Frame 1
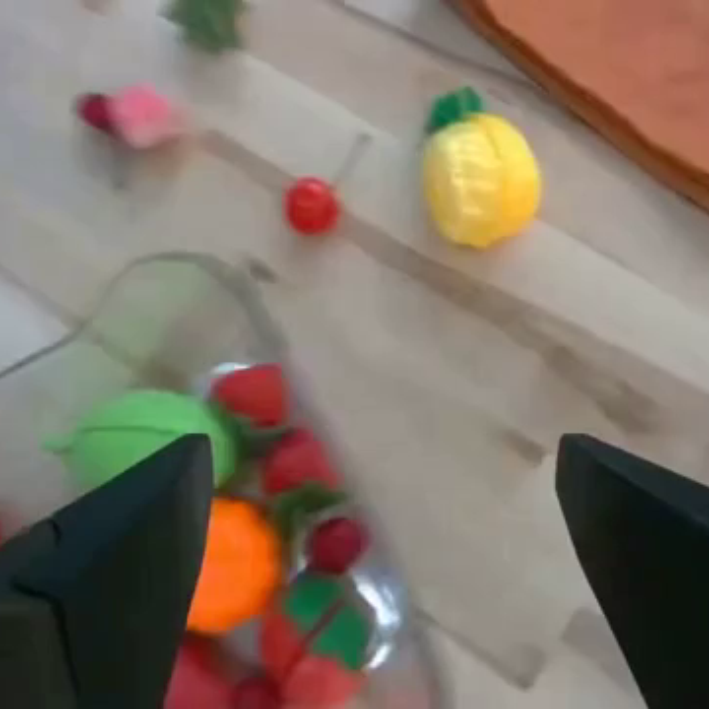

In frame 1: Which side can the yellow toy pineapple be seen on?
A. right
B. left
A
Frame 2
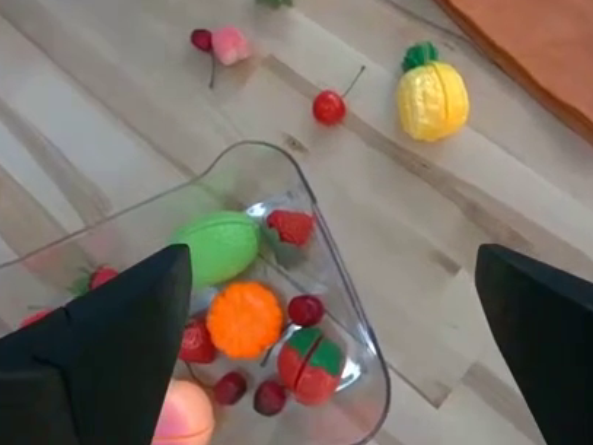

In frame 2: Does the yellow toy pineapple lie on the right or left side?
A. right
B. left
A
